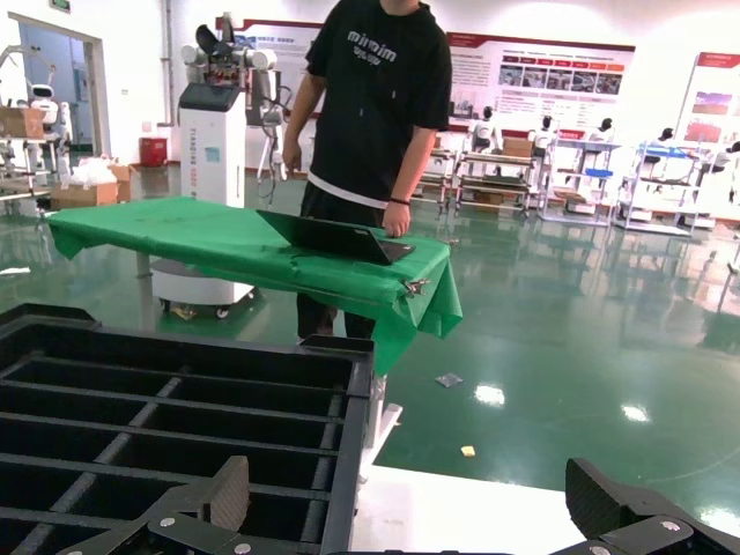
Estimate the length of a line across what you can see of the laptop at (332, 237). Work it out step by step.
Physical span ≈ 39.4 cm
Endpoints: (269, 225), (409, 253)
Apparent span = √((409 − 269)² + (253 − 225)²) = 143 px
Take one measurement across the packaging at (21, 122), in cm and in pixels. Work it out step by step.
Physical span ≈ 26.1 cm
Endpoints: (21, 138), (22, 108)
Apparent span = √((22 − 21)² + (138 − 108)²) = 30 px
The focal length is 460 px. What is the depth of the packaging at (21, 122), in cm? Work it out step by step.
Depth = focal length × physical span ÷ apparent span = 460 × 26.1 ÷ 30 = 400.2 cm
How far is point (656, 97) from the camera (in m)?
5.984
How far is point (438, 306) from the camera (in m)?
1.574
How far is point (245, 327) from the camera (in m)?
2.359
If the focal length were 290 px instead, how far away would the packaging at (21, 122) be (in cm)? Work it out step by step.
Depth = focal length × physical span ÷ apparent span = 290 × 26.1 ÷ 30 = 252.3 cm
